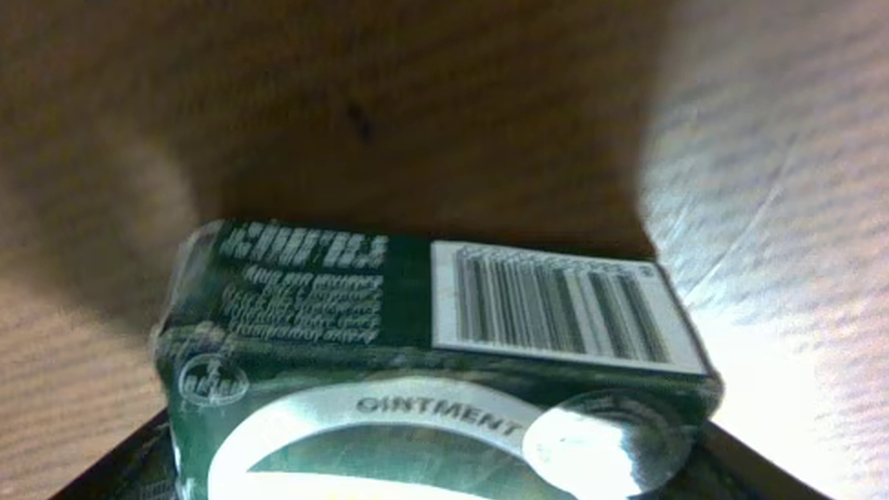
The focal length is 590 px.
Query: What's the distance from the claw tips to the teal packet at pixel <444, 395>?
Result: 3.4 centimeters
